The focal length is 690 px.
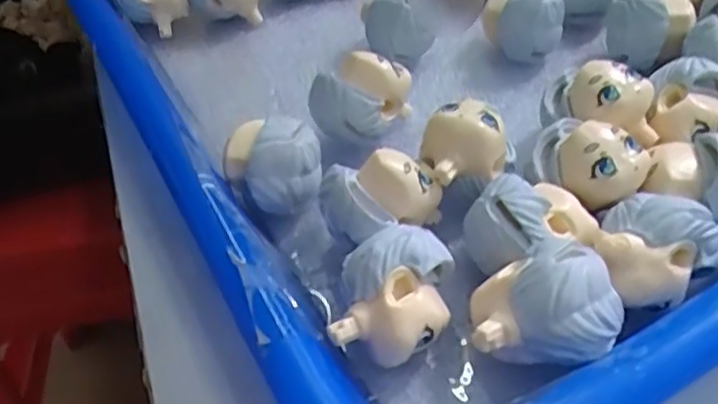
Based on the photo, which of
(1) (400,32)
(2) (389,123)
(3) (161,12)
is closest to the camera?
(2) (389,123)

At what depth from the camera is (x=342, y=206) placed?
153mm

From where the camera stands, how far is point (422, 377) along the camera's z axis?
145 millimetres

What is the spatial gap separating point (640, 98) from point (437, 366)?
8.4 centimetres

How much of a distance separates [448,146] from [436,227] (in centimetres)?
2.3

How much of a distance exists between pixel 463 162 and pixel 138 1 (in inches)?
5.43

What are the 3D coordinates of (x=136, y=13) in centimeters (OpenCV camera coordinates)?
(-7.8, -6.6, 24.2)

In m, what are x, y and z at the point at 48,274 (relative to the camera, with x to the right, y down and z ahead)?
(-0.262, 0.061, 0.579)

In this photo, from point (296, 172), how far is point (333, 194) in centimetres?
1.3

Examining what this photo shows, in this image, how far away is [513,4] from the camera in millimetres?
203

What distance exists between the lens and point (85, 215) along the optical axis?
0.560 metres

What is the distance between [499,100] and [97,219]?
43.2cm

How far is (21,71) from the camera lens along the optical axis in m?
0.646

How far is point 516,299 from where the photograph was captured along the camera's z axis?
131mm

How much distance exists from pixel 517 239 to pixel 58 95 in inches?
20.22

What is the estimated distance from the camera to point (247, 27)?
0.245 meters

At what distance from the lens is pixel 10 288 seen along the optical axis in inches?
23.12

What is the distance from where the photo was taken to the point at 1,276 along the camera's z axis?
1.917ft

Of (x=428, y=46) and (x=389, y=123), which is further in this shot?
(x=428, y=46)

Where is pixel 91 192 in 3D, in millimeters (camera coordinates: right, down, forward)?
(-214, -8, 550)

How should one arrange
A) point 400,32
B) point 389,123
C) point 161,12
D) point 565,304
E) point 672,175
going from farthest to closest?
1. point 161,12
2. point 400,32
3. point 389,123
4. point 672,175
5. point 565,304

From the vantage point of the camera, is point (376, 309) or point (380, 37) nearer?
point (376, 309)

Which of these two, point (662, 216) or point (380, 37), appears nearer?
point (662, 216)
